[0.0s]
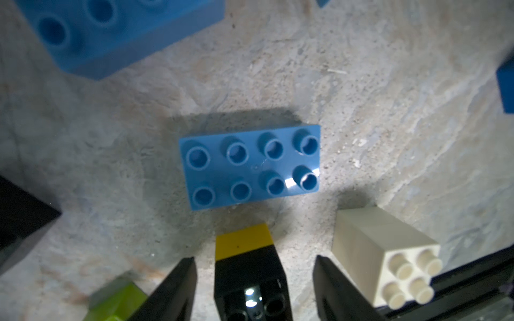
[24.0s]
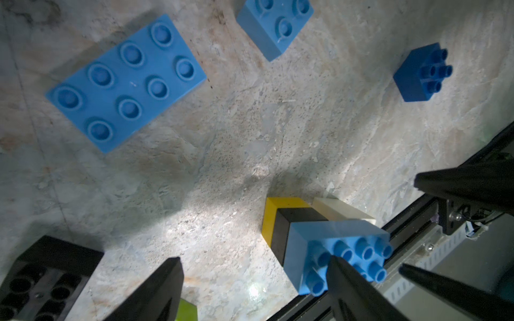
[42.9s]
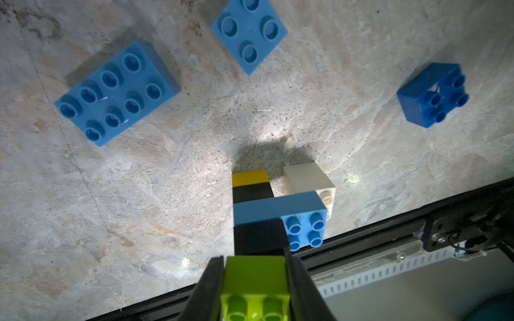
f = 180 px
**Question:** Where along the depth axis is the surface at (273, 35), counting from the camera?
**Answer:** roughly 0.102m

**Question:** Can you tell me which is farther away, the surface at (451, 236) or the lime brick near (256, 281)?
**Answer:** the surface at (451, 236)

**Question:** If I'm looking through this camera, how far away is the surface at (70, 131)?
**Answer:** roughly 0.131m

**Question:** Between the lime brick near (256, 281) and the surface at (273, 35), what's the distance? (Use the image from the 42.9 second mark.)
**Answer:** roughly 0.117m

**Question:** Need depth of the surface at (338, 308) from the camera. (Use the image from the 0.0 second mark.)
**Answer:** roughly 0.069m

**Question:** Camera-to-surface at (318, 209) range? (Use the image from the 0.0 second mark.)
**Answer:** roughly 0.117m

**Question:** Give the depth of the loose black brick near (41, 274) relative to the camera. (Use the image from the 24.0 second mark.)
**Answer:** roughly 0.090m

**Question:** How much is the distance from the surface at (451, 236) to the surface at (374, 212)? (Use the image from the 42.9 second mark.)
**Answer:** roughly 0.118m

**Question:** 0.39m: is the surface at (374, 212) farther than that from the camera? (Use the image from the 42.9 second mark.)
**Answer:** no

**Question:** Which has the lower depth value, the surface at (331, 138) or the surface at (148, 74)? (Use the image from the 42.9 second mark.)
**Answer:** the surface at (148, 74)

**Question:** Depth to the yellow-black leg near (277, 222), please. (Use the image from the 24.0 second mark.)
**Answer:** roughly 0.131m

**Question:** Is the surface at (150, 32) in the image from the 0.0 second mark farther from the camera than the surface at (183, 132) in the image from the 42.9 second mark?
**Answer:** no

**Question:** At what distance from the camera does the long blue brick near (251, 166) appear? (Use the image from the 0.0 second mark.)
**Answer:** roughly 0.083m

